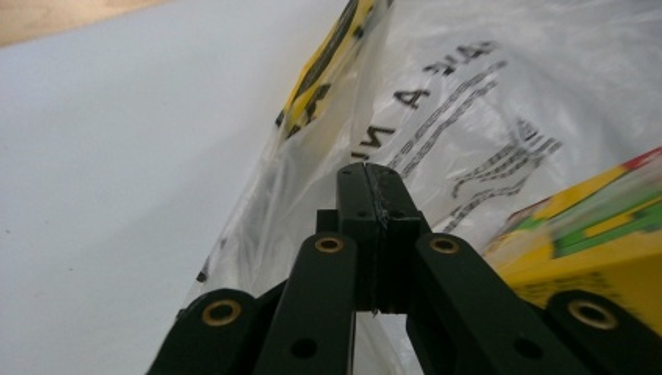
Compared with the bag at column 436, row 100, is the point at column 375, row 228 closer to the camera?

Yes

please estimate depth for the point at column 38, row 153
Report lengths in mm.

128 millimetres

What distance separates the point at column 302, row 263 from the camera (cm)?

6.8 centimetres

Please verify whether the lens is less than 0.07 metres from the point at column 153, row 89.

No

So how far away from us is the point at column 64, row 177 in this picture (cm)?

12.7 centimetres

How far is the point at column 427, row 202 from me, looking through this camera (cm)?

14.4 centimetres

